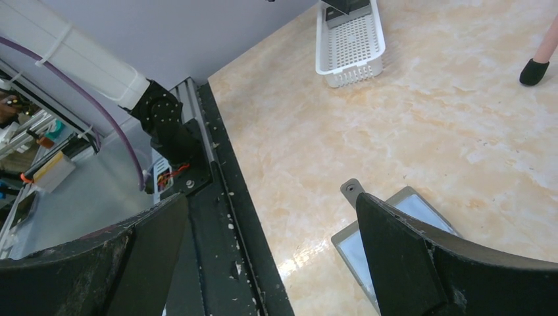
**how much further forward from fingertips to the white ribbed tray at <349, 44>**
40.7 cm along the approach axis.

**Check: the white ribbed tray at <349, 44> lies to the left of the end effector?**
no

